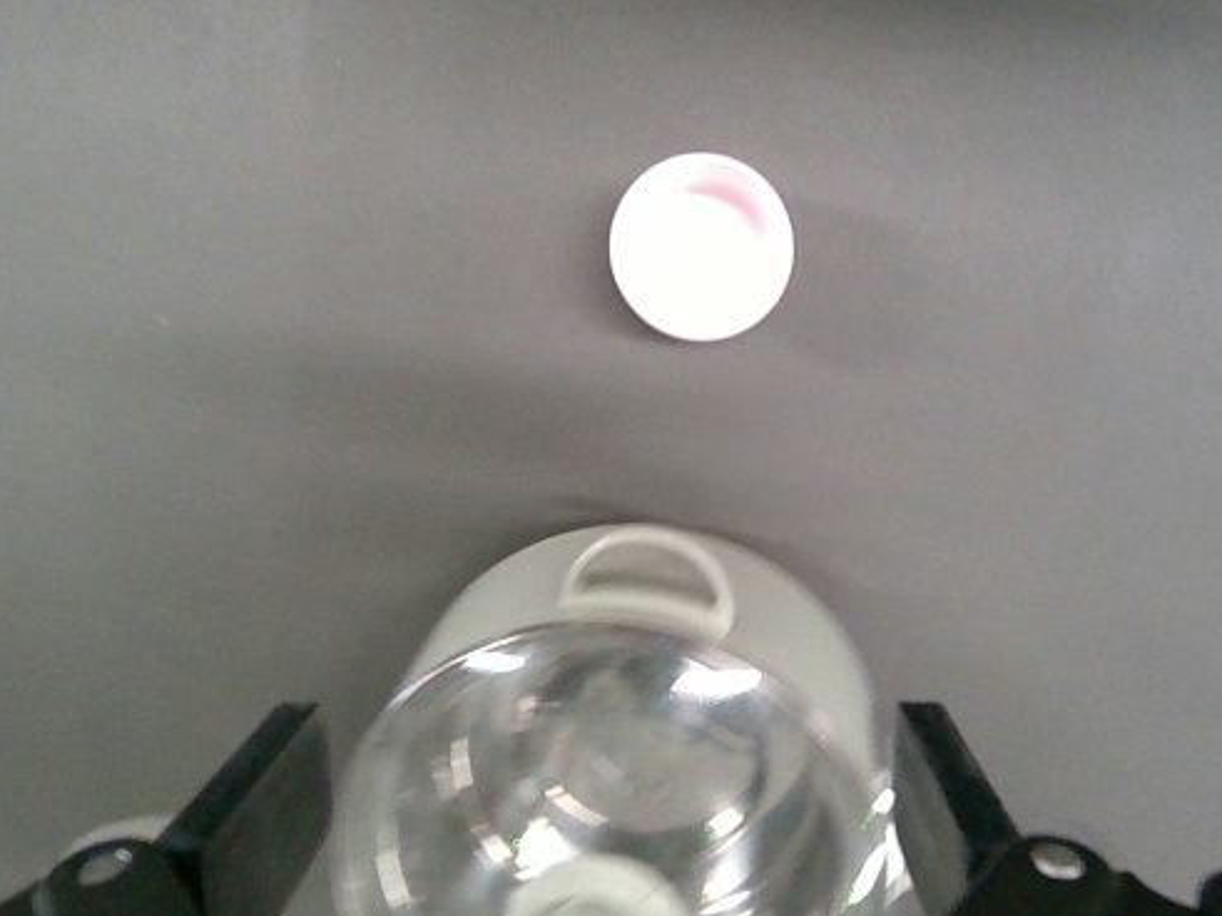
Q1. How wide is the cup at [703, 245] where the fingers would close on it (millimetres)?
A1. I'd estimate 90 millimetres.

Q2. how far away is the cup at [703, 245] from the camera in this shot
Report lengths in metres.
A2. The cup at [703, 245] sits about 0.476 metres away.

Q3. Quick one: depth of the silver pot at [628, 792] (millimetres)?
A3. That's 526 millimetres.

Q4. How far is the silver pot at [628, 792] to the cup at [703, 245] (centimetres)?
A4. It comes to 29.8 centimetres.

